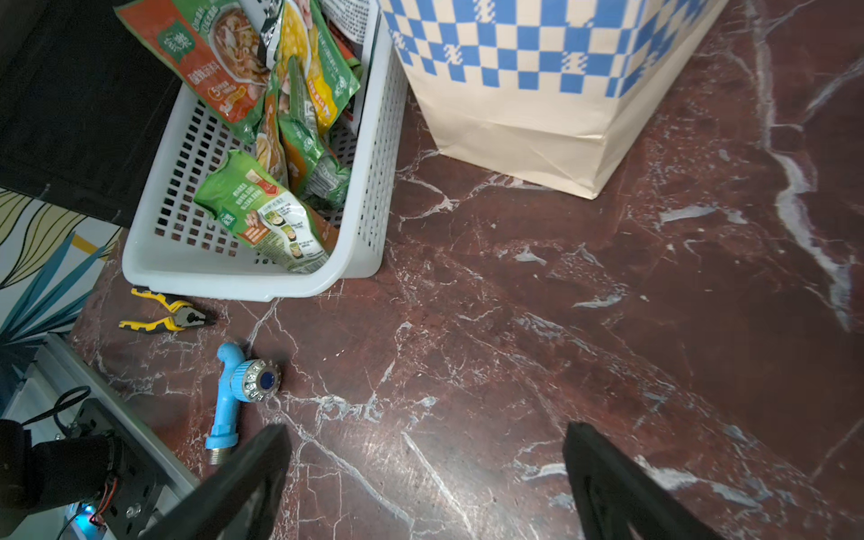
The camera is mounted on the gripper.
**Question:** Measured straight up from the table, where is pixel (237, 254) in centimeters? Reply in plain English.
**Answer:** It's 1.7 cm up.

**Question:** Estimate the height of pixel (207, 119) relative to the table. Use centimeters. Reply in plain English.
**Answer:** Its height is 8.1 cm.

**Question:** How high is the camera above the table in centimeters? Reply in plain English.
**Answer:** The camera is at 26.0 cm.

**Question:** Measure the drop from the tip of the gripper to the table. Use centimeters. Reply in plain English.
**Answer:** The drop is 16.1 cm.

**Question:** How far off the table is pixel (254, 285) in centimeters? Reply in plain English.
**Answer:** Its height is 10.7 cm.

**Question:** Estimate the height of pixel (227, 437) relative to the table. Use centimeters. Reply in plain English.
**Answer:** Its height is 1.9 cm.

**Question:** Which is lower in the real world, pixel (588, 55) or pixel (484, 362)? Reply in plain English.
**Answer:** It's pixel (484, 362).

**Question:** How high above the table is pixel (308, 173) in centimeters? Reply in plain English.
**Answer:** Its height is 6.5 cm.

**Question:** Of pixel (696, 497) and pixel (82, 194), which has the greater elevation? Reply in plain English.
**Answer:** It's pixel (82, 194).

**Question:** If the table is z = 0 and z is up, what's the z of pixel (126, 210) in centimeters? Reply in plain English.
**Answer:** It's 5.6 cm up.

